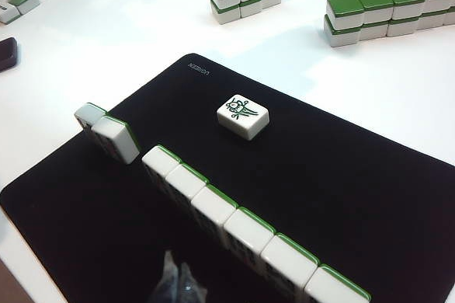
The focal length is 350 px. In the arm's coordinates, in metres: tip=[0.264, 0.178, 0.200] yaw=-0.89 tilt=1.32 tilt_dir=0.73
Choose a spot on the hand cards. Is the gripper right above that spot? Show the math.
Hand cards: at (230, 227)
Spot straight below the gripper: below the picture
Error right in the picture ≈ -0.002 m
Error up in the picture ≈ 0.084 m
Picture right, in the arm's axes = (cos(yaw), sin(yaw)) = (cos(-0.89), sin(-0.89)) = (0.629, -0.777)
Picture up, in the arm's axes = (-sin(yaw), cos(yaw)) = (0.777, 0.629)
Move = error right × picture right + error up × picture up = -0.002 × (0.629, -0.777) + 0.084 × (0.777, 0.629) = (0.064, 0.054) m
Target = tip + move = (0.264, 0.178) + (0.064, 0.054) = (0.328, 0.232) m
Length of the move = √(0.064² + 0.054²) = 0.084 m
Lined up (within 0.02 m)? 0.084 ≥ 0.02, so no
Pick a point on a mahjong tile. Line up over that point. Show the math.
Mahjong tile: at (243, 114)
Spot straight below the gripper: below the picture
Error right in the picture ≈ 0.011 m
Error up in the picture ≈ 0.215 m
Picture right, in the arm's axes = (cos(yaw), sin(yaw)) = (cos(-0.89), sin(-0.89)) = (0.629, -0.777)
Picture up, in the arm's axes = (-sin(yaw), cos(yaw)) = (0.777, 0.629)
Move = error right × picture right + error up × picture up = 0.011 × (0.629, -0.777) + 0.215 × (0.777, 0.629) = (0.174, 0.127) m
Target = tip + move = (0.264, 0.178) + (0.174, 0.127) = (0.438, 0.305) m
Length of the move = √(0.174² + 0.127²) = 0.215 m
Lined up to begin with (within 0.02 m)? 0.215 ≥ 0.02, so no
